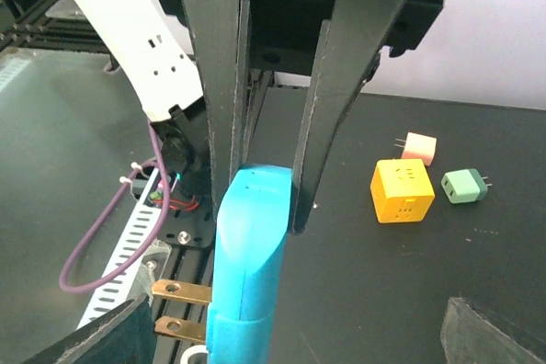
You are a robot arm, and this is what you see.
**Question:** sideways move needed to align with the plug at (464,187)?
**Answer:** 22.2 cm to the right

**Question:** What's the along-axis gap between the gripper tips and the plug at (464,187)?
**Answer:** Around 36.5 cm

